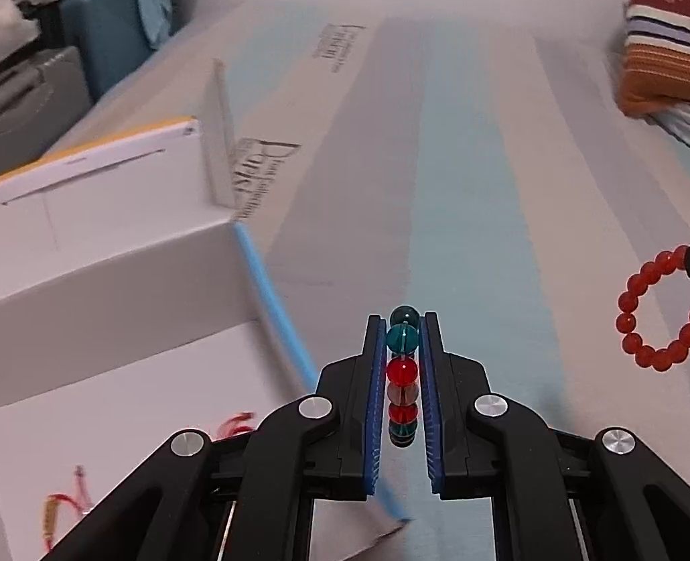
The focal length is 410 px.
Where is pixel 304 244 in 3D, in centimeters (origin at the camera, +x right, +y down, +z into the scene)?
(-4.4, -3.8, 44.7)

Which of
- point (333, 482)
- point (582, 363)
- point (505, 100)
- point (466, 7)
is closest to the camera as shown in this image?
point (333, 482)

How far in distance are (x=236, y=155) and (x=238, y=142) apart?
4.0 cm

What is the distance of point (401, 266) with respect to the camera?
1.395ft

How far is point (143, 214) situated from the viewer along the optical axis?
46.4 cm

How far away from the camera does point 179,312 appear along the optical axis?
1.074ft

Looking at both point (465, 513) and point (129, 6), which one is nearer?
point (465, 513)

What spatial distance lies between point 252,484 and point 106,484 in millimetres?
307

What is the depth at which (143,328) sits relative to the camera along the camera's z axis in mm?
320

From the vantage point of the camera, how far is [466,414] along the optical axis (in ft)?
0.25

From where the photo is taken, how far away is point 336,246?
0.45 m

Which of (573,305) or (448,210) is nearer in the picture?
(573,305)

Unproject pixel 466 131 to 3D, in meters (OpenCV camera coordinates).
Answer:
(0.201, -0.248, 0.636)

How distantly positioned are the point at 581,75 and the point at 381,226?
0.80 m

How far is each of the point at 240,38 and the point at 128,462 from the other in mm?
978

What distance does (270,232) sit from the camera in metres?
0.46

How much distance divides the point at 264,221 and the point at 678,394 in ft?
1.62

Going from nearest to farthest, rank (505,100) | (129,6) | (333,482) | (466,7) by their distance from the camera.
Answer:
(333,482) → (505,100) → (129,6) → (466,7)

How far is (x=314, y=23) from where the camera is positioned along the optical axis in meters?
0.95

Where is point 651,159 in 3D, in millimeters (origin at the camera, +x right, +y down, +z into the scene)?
(593, -224, 614)

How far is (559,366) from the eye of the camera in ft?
1.10

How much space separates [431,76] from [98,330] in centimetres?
78.5

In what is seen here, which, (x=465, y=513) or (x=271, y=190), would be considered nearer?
(x=465, y=513)
